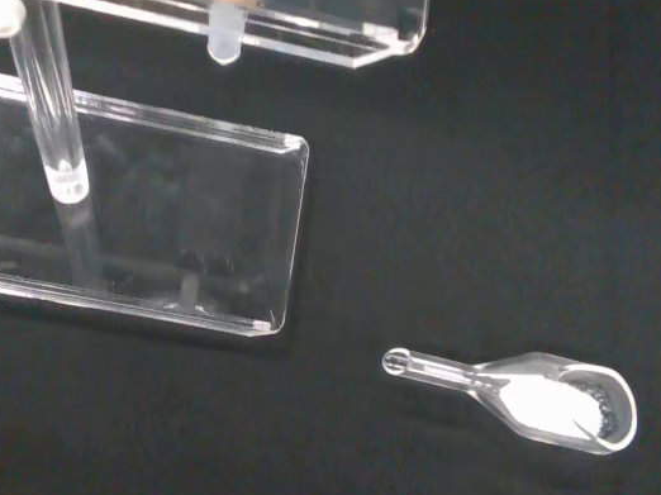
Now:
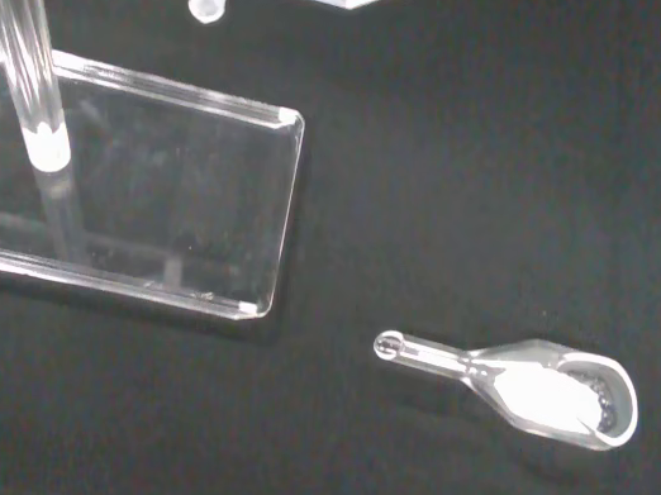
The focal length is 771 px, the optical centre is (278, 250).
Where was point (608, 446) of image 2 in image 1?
[609, 450]
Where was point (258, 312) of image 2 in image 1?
[272, 329]
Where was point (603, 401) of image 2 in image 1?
[603, 408]
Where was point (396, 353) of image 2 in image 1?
[404, 369]
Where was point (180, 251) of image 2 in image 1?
[195, 274]
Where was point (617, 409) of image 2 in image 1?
[617, 415]
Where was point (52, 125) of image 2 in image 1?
[72, 161]
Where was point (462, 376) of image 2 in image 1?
[468, 389]
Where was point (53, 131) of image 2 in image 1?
[74, 165]
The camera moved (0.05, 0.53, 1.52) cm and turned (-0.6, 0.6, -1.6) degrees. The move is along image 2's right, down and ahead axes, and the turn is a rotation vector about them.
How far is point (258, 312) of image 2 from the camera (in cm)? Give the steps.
In image 1: (272, 329)
Lens distortion: small
With the camera's turn undone = (272, 329) rotated by (0.6, -0.6, 1.6) degrees = (262, 321)
Shift in y = 321 − 312 = 9 px, too small to triangulate
Depth by eye ≈ 31.3 cm
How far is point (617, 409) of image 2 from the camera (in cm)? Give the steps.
In image 1: (617, 415)
Lens distortion: small
With the camera's turn undone = (617, 415) rotated by (0.6, -0.6, 1.6) degrees = (602, 415)
Shift in x = 602 − 617 = -15 px
Pixels from centre = 602 − 278 = 324 px
Depth = (focal length × move right − pixels from centre × move ahead) ÷ shift = (771 × 0.05 − 324 × 1.52) ÷ (-15) = (38.55 − 492.48) ÷ (-15) = -453.93 ÷ (-15) = 30.3 cm
